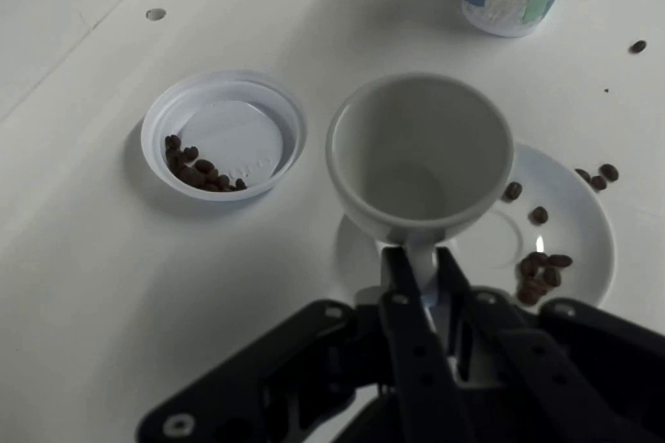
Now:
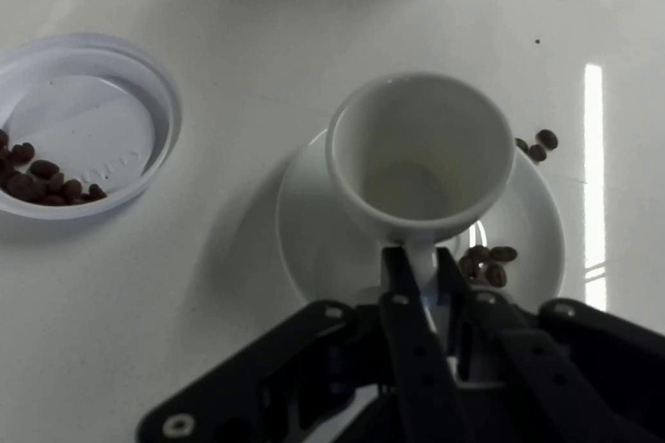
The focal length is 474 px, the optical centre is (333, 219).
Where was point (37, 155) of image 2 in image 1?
[200, 156]
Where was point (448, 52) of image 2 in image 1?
[525, 97]
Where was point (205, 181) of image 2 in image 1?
[318, 184]
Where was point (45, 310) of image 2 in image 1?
[198, 265]
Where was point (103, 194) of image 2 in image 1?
[245, 187]
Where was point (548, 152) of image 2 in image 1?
[608, 182]
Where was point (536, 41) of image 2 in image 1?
[605, 90]
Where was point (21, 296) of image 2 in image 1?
[183, 253]
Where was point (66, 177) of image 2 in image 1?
[219, 173]
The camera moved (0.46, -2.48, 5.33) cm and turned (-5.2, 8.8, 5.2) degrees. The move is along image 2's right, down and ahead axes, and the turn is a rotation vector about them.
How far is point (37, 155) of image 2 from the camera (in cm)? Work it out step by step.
Same point in image 1: (200, 156)
Lens distortion: small
Corrected for the turn = (200, 156) rotated by (5.2, -8.8, -5.2) degrees = (107, 123)
Parallax in x = 107 - 37 = 70 px
Pixels from centre = 107 - 333 = -226 px
Depth = (focal length · move right - pixels from centre · move ahead) / parallax = (474 · 0.46 - (-226) · 5.33) / 70 = (218.04 - (-1204.58)) / 70 = 1422.62 / 70 = 20.3 cm
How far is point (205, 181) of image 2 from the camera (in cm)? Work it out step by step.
Same point in image 1: (318, 184)
Lens distortion: small
Corrected for the turn = (318, 184) rotated by (5.2, -8.8, -5.2) degrees = (238, 144)
Parallax in y = 144 - 181 = -37 px
Pixels from centre = 144 - 219 = -75 px
Depth = (focal length · move down - pixels from centre · move ahead) / parallax = (474 · (-2.48) - (-75) · 5.33) / (-37) = (-1175.52 - (-399.75)) / (-37) = -775.77 / (-37) = 21.0 cm
